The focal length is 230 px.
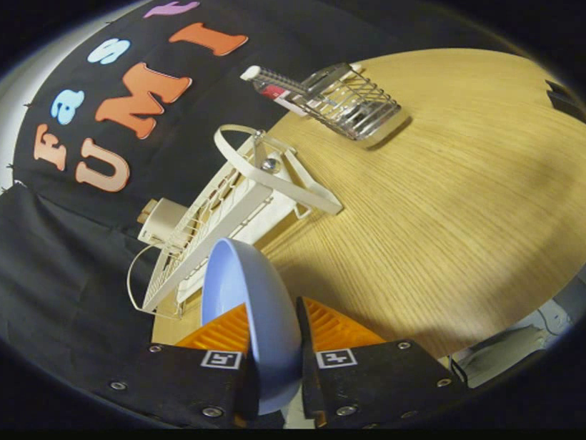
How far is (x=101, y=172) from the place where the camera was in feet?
2.407

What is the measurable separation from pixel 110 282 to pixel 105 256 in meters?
0.151

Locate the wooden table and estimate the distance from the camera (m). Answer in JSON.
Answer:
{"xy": [452, 203], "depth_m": 0.134}

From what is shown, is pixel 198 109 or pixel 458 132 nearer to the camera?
pixel 458 132

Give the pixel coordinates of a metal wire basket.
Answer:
[351,99]

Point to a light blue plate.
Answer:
[252,303]

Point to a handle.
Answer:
(266, 79)

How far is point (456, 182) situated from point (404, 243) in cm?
6.5

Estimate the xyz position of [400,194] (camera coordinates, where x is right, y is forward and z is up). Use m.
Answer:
(0.089, 0.178, 0.023)

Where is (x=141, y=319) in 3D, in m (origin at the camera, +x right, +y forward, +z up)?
(-0.694, 0.834, -0.541)

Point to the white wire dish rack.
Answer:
(231, 210)

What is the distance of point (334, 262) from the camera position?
19.8 centimetres

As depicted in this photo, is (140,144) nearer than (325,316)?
No

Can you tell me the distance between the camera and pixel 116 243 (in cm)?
92.5

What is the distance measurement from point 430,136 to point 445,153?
0.111 feet

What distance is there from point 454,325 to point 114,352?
120.9cm

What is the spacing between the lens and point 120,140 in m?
0.664

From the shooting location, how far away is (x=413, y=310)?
11.8cm

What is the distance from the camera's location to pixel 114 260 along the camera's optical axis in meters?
0.887

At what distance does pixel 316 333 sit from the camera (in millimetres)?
100

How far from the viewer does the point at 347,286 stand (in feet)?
0.561

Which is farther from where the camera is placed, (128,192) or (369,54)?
(128,192)
